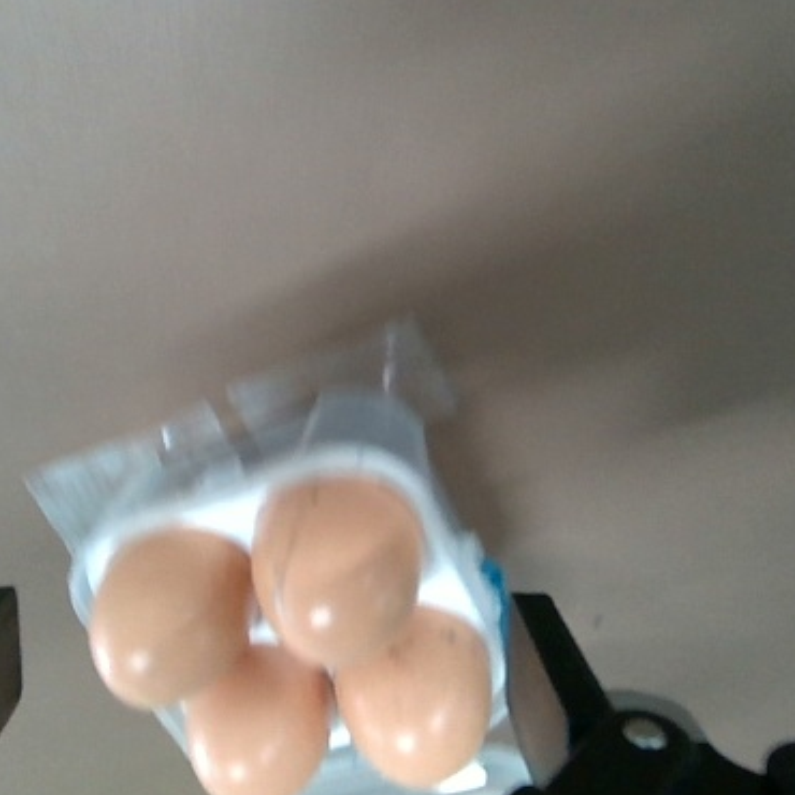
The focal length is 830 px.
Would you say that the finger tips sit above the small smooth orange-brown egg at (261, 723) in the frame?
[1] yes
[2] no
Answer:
[1] yes
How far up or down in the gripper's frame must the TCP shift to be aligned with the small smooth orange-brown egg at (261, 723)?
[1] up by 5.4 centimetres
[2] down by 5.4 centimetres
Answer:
[2] down by 5.4 centimetres
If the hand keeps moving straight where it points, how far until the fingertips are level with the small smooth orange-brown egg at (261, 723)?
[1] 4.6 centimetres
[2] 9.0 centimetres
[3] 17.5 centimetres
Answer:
[1] 4.6 centimetres
